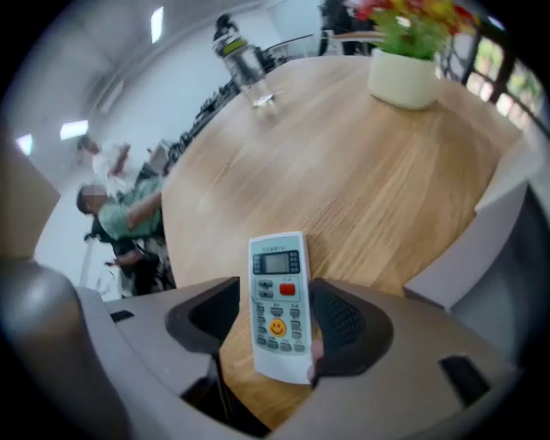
Looking at this photo, is the spot at pixel (x=343, y=124) or the remote control at (x=278, y=301) farther from where the picture was taken? The spot at pixel (x=343, y=124)
depth check: the spot at pixel (x=197, y=197) vs the spot at pixel (x=316, y=229), which is farther The spot at pixel (x=197, y=197)
Depth to the wooden table at (x=344, y=155), please. 3.7 inches
